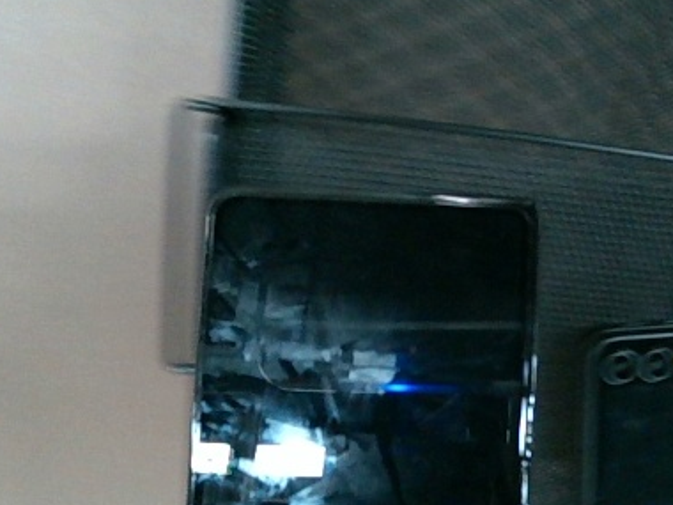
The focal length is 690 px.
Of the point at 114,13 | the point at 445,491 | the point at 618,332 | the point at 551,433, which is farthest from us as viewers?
the point at 114,13

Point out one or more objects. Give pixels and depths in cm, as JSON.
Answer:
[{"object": "black phone", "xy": [362, 365], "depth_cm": 15.9}]

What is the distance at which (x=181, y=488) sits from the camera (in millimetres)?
391

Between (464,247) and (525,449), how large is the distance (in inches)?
1.92

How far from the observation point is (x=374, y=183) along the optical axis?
22.4 cm

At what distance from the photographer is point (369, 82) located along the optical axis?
345mm

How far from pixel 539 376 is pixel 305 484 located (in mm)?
126

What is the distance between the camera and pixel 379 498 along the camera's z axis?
15.4cm

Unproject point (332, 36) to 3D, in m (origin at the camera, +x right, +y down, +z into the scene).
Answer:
(-0.001, -0.104, 0.340)

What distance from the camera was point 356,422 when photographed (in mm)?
158

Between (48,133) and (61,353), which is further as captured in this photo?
(61,353)

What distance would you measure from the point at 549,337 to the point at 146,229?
0.697 ft

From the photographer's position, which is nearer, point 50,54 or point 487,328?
point 487,328

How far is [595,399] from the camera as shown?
0.236 meters

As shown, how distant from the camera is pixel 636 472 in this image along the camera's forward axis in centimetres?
24.0

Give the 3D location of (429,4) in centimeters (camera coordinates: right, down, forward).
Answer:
(4.6, -12.0, 33.7)

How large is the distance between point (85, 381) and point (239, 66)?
0.730 ft

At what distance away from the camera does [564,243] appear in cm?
23.9
